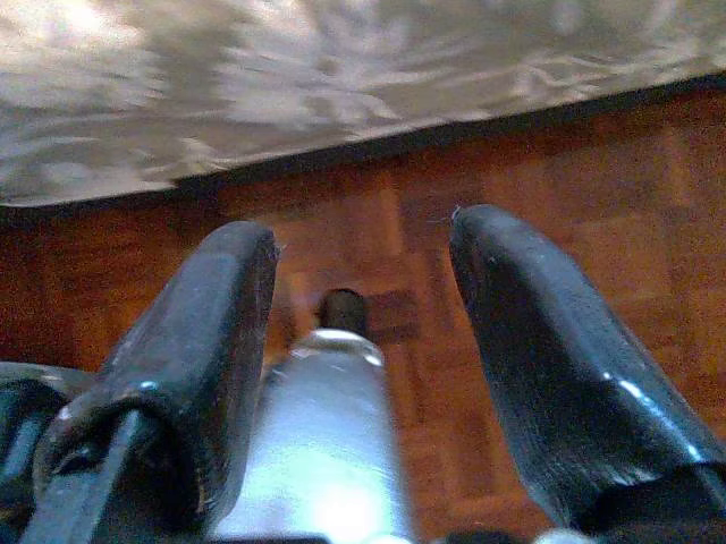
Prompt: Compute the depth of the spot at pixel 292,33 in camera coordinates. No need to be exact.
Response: Roughly 30 centimeters from the viewpoint.

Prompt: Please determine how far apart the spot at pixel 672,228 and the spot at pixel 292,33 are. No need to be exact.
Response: Around 66 centimeters.

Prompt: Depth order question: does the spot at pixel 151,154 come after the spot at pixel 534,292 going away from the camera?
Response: Yep.

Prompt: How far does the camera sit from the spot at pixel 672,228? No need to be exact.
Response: It's roughly 69 centimeters from the lens.

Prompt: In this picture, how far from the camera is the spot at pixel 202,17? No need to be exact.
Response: The spot at pixel 202,17 sits about 29 centimeters away.

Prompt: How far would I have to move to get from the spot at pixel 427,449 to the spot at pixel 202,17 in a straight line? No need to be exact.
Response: Best guess: 64 centimeters.

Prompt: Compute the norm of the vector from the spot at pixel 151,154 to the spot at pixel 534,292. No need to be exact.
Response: Just about 43 centimeters.

